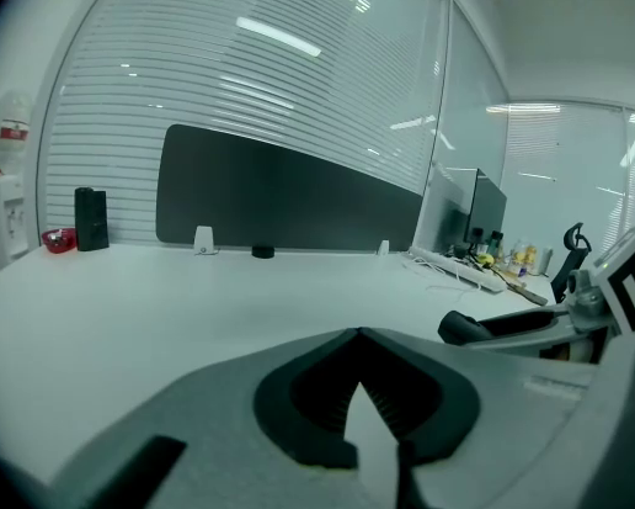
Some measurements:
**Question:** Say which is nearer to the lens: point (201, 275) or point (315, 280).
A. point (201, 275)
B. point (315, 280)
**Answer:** A

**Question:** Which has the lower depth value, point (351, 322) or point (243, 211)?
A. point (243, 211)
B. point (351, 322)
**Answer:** B

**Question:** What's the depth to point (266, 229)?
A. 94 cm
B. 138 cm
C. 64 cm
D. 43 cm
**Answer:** D

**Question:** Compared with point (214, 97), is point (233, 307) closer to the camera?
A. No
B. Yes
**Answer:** B

